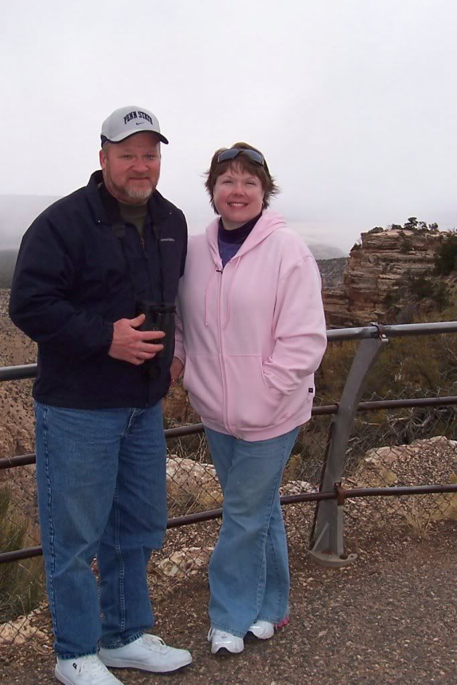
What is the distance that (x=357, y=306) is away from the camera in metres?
31.2

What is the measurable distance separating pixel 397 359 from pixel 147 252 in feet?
36.4

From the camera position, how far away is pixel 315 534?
3.75 m

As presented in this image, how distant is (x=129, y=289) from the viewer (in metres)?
2.44

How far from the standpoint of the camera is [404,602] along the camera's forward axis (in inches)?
130

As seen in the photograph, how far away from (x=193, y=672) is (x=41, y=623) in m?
0.94

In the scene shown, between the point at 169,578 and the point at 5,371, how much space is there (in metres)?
1.63

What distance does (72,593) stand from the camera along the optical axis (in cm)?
248

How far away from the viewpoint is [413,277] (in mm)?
29078

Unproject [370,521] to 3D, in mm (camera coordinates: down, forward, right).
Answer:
(1018, 4250, 803)

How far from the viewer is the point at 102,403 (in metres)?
2.44

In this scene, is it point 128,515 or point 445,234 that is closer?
point 128,515

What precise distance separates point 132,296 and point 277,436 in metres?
0.75

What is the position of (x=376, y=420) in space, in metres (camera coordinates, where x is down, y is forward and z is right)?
(1.05, 10.13, 2.01)

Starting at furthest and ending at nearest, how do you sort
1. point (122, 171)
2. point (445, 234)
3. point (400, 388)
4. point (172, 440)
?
point (445, 234)
point (400, 388)
point (172, 440)
point (122, 171)

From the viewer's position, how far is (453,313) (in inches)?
706

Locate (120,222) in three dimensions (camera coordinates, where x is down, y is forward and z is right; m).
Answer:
(-0.39, 2.43, -0.35)

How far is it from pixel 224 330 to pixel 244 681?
128 centimetres

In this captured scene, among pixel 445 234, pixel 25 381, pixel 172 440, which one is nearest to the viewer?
pixel 172 440

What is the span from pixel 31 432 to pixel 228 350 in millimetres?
6892

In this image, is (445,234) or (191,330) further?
(445,234)

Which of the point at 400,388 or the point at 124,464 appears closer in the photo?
the point at 124,464

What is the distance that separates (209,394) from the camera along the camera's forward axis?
2736mm
